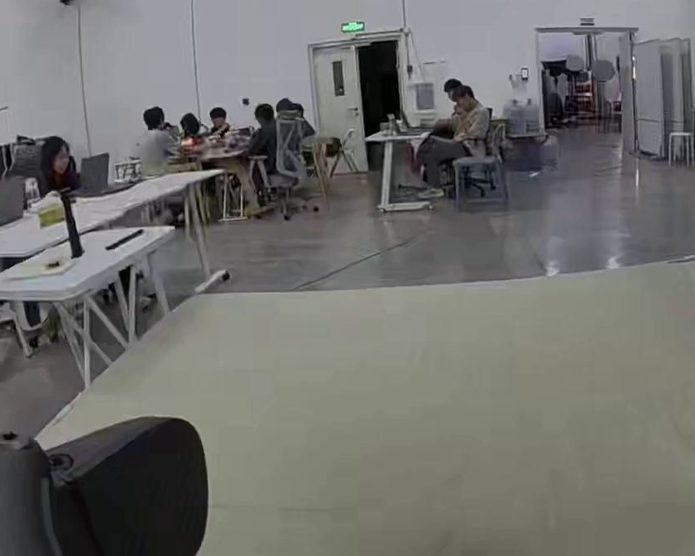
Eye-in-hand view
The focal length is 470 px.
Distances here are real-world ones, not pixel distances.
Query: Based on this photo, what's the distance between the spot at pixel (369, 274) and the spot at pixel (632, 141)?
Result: Approximately 5.73 m
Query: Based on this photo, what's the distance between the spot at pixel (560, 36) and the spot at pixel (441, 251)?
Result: Approximately 5.74 m
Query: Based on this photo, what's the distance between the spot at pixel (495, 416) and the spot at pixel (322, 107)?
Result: Approximately 6.78 m
